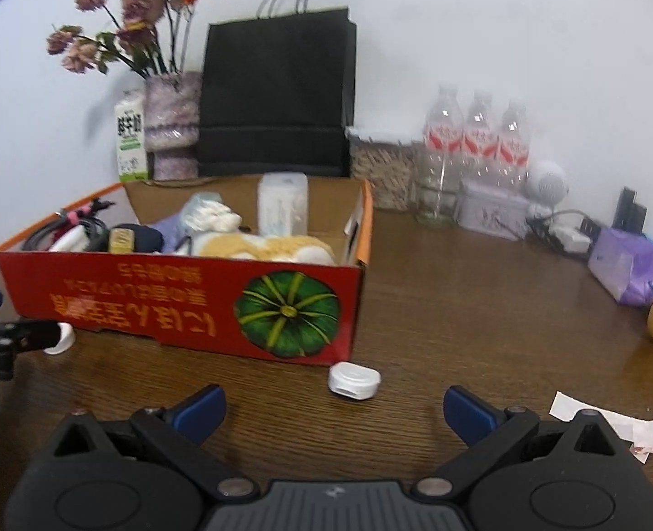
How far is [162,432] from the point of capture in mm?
70

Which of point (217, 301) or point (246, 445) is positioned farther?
point (217, 301)

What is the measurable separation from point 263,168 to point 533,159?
47.7cm

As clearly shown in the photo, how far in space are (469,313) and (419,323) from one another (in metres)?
0.052

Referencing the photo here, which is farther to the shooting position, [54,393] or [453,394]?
[54,393]

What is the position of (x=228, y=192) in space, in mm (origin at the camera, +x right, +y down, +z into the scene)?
(-117, -90, 393)

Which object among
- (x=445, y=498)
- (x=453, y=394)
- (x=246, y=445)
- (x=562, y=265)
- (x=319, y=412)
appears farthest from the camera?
(x=562, y=265)

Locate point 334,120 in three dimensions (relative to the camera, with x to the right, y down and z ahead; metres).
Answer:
(0.010, -0.219, 0.477)

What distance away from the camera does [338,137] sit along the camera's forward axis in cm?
48.7

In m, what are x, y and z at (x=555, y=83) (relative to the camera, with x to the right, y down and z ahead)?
(0.409, -0.353, 0.449)

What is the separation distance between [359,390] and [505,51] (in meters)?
0.616

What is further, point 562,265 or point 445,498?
point 562,265

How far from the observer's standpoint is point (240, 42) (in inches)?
18.21

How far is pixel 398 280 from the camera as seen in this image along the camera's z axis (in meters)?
0.311

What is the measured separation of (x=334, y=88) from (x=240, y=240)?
34.5cm

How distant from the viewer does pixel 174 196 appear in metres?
0.402

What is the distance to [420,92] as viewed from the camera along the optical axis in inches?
20.94

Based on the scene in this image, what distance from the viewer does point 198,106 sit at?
1.690ft

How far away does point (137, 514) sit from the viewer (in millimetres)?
38

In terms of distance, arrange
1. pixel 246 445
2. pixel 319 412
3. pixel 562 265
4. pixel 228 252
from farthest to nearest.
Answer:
pixel 562 265 > pixel 228 252 > pixel 319 412 > pixel 246 445

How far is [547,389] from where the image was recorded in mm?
183

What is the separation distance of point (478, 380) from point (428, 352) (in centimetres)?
4.1

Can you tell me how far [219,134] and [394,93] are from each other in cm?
31.1
